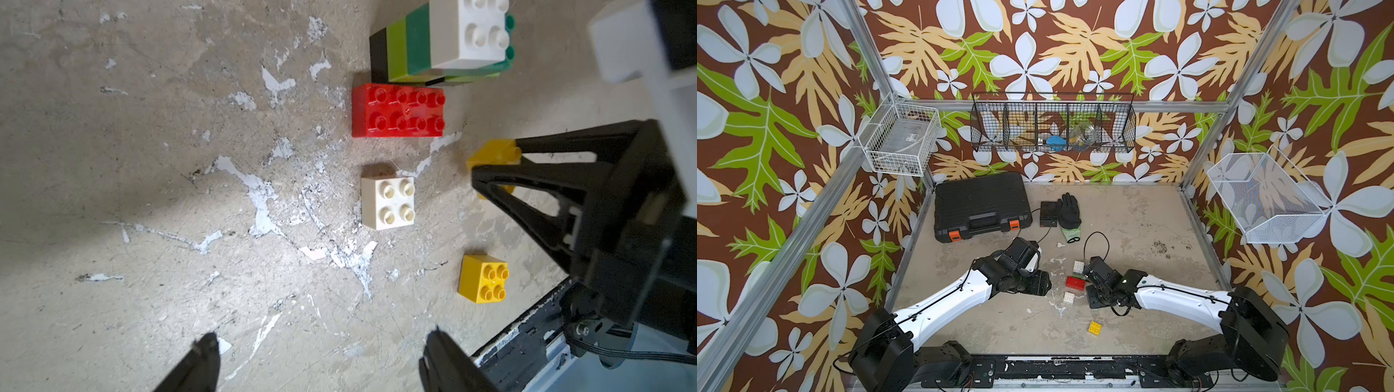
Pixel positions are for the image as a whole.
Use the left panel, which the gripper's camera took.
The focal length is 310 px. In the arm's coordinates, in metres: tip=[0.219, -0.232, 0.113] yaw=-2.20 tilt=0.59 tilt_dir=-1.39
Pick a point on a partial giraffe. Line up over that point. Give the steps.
Partial giraffe: at (440, 37)
Where the gripper would land: (259, 254)
Gap right in the picture ≈ 0.079 m
Gap up in the picture ≈ 0.112 m
Picture right, in the arm's axes = (cos(yaw), sin(yaw)) = (cos(-2.20), sin(-2.20)) = (-0.589, -0.808)
Picture up, in the arm's axes = (-sin(yaw), cos(yaw)) = (0.808, -0.589)
Move = gap right × picture right + gap up × picture up = 0.079 × (-0.589, -0.808) + 0.112 × (0.808, -0.589) = (0.044, -0.130) m
New position = tip + move = (0.219, -0.232) + (0.044, -0.130) = (0.263, -0.362) m
Length of the move = √(0.044² + (-0.130)²) = 0.137 m
Lined up before moving (within 0.02 m)? 0.137 ≥ 0.02, so no
